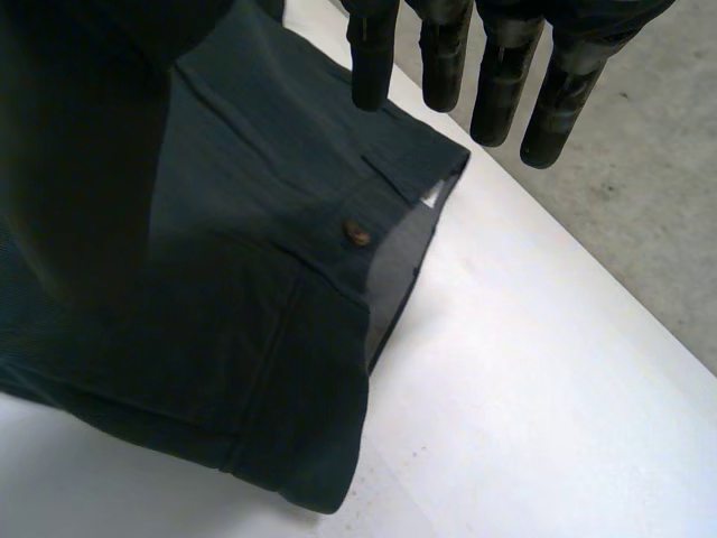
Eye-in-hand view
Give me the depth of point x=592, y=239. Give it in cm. 61 cm
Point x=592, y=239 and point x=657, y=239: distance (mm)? 76 mm
